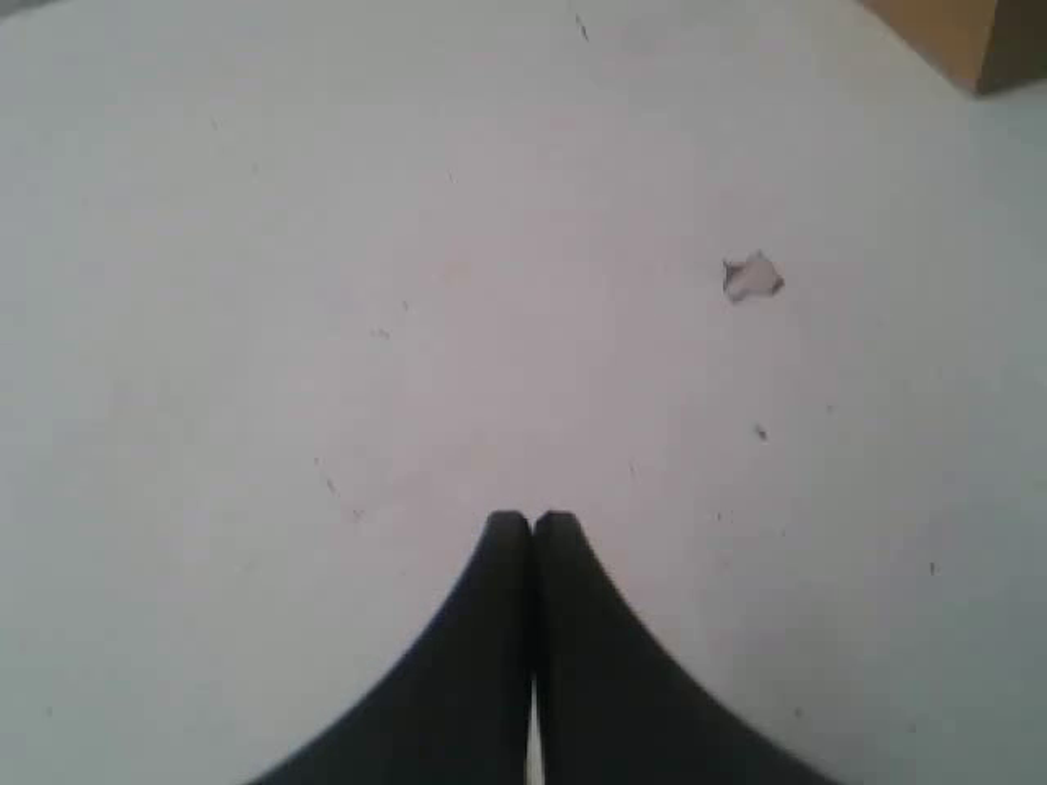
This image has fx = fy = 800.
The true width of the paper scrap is 0.7 in.
